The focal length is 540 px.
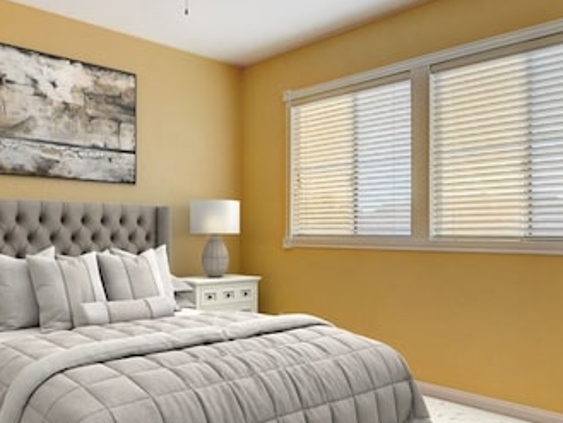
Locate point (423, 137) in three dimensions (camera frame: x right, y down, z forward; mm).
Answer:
(1012, -522, 3902)

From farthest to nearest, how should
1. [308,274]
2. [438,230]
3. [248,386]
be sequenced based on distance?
[308,274] → [438,230] → [248,386]

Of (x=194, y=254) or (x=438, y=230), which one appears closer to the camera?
(x=438, y=230)

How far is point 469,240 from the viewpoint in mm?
3607

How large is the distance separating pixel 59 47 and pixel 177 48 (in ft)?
3.57

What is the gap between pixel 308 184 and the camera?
4750 millimetres

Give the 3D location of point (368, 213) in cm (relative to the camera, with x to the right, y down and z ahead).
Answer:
(68, 2, 427)

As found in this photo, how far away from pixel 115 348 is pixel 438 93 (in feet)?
9.17

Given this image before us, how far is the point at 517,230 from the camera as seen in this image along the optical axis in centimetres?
340

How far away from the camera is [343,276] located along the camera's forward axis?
4.42m

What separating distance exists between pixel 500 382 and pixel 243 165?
3.00 metres

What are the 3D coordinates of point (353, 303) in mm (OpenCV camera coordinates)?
(571, 740, 4314)

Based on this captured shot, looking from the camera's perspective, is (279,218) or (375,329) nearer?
(375,329)

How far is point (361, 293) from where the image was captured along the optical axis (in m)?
4.26

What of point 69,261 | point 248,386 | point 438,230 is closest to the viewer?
point 248,386

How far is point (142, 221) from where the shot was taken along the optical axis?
14.4ft

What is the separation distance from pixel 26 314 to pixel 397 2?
3.19 m

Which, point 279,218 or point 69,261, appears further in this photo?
point 279,218

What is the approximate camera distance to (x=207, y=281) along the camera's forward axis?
14.2 feet

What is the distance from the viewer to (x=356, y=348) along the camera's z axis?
261cm

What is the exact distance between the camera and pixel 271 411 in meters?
2.08

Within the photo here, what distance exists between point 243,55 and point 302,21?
94cm

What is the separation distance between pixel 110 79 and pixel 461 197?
281cm
